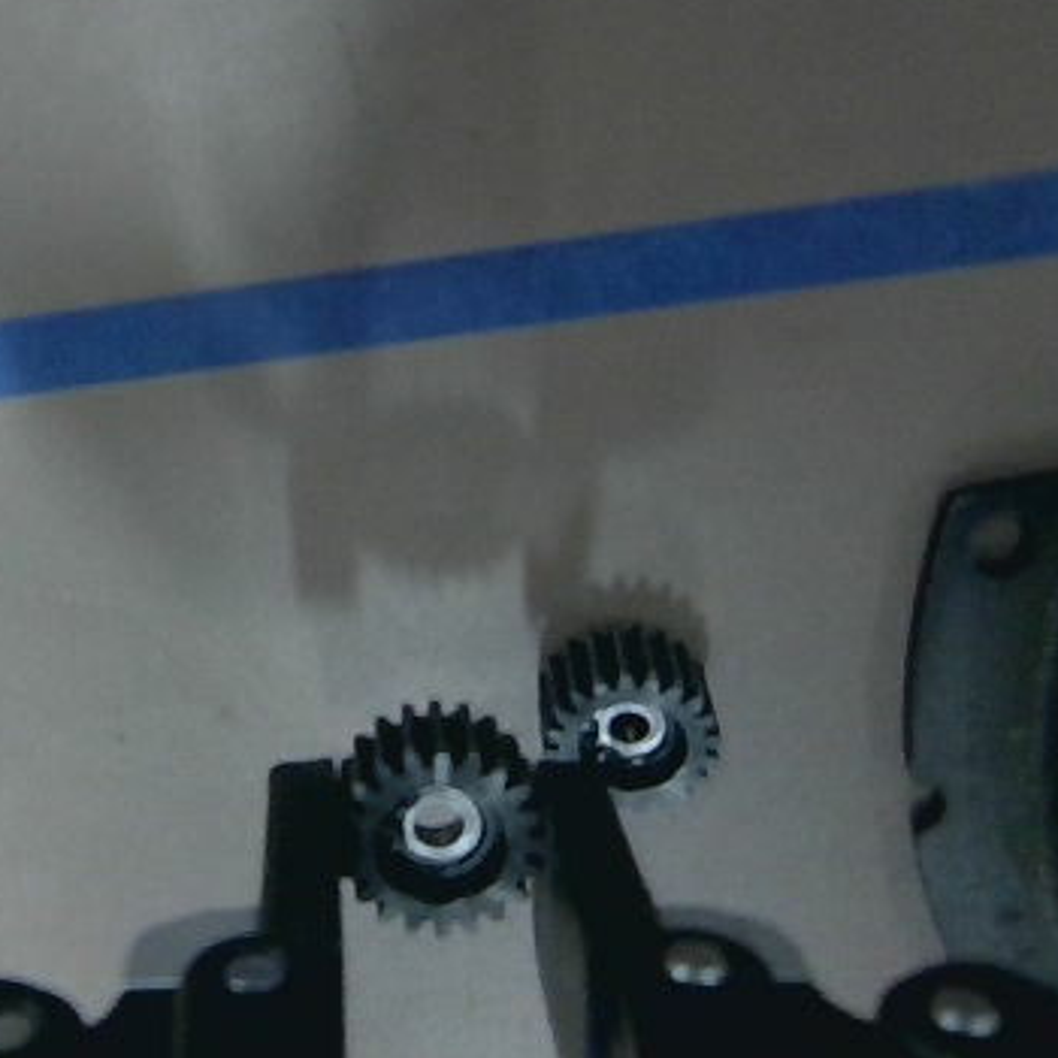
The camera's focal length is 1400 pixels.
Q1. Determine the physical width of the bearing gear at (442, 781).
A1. 19 millimetres.

